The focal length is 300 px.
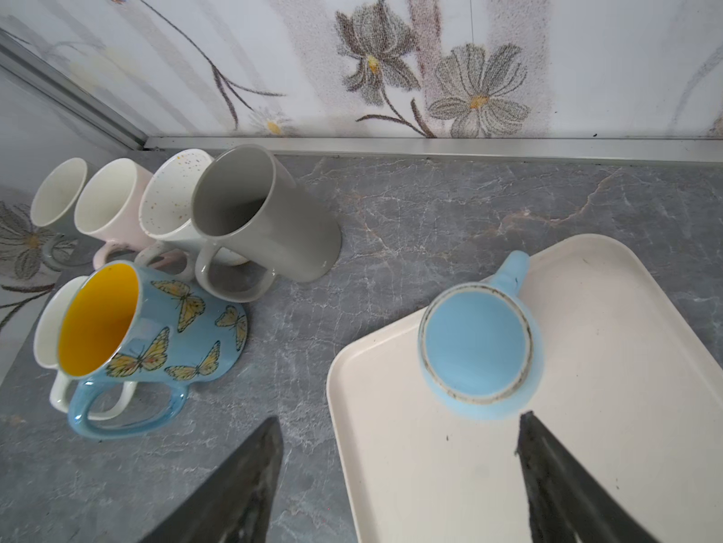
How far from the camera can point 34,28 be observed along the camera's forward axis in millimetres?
425

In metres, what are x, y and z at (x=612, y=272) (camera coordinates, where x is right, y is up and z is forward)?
(0.201, -0.001, 0.223)

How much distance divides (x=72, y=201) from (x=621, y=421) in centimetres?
56.2

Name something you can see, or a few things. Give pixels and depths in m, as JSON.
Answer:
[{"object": "tray", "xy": [659, 422], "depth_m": 0.186}, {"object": "blue mug", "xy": [477, 347], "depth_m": 0.153}]

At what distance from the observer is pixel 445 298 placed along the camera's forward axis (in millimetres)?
168

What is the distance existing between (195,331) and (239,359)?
0.230 feet

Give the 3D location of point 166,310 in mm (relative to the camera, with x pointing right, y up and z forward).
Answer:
(-157, -29, 268)

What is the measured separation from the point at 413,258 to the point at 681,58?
244mm

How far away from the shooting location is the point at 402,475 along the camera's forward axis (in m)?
0.243

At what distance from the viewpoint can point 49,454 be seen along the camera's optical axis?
0.413 meters

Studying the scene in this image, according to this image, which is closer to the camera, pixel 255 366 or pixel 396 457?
pixel 396 457

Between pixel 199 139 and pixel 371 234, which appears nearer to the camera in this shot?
pixel 371 234

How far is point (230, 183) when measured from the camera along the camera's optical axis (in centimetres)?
28.2

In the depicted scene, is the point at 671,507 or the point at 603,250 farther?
the point at 603,250

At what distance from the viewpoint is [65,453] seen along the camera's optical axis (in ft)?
1.325

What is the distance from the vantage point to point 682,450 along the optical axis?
17.7 centimetres

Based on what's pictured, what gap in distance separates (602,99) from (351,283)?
274mm

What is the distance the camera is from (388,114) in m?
0.343
